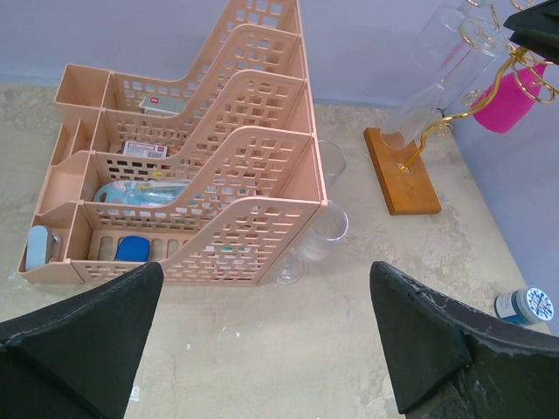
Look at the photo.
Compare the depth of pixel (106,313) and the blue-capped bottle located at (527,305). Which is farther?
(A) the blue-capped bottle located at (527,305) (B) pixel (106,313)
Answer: A
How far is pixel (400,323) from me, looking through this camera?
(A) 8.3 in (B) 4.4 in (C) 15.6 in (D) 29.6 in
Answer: B
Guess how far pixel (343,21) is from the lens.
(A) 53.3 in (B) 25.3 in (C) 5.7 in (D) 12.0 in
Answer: B
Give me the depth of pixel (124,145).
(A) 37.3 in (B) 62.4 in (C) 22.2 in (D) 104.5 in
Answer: C
